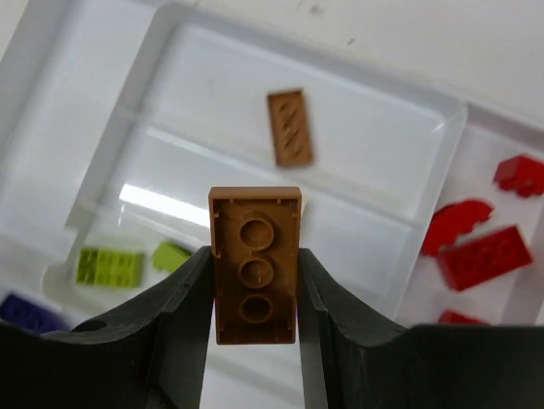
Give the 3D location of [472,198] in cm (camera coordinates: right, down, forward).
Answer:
(16.9, -0.5, 32.1)

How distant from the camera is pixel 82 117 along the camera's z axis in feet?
1.127

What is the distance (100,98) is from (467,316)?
360mm

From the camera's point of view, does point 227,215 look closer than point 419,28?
Yes

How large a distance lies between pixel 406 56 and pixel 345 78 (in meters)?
0.060

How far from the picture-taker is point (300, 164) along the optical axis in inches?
12.56

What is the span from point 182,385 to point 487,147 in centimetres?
32.3

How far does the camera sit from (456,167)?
0.324 m

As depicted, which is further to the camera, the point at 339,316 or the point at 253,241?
the point at 253,241

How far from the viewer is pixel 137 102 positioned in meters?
0.335

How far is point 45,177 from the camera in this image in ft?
1.116

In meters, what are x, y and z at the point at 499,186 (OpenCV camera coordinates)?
(0.188, -0.015, 0.314)

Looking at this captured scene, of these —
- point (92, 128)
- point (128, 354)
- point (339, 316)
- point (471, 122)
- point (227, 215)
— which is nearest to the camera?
point (128, 354)

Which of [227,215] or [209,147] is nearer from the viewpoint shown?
[227,215]

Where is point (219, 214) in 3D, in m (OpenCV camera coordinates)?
(-0.018, 0.004, 0.134)

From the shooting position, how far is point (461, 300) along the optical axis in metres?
0.313

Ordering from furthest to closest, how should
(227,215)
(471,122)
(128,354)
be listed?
1. (471,122)
2. (227,215)
3. (128,354)

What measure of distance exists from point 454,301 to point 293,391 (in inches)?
6.02

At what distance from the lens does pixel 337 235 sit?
12.66 inches

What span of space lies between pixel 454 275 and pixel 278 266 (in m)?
0.211

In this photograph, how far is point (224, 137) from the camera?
334 mm

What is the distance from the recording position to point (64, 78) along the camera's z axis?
0.348 meters

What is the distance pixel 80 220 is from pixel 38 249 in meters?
0.058
